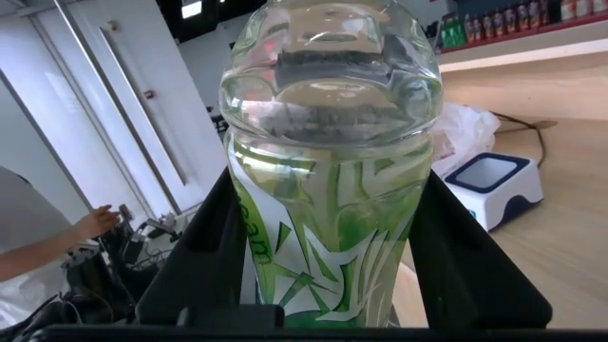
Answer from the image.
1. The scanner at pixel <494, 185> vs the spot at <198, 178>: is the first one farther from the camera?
no
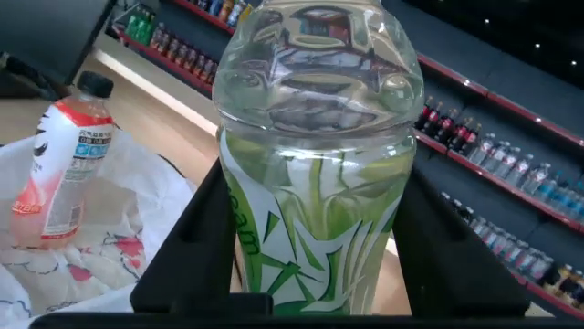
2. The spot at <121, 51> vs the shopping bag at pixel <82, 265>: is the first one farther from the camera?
yes
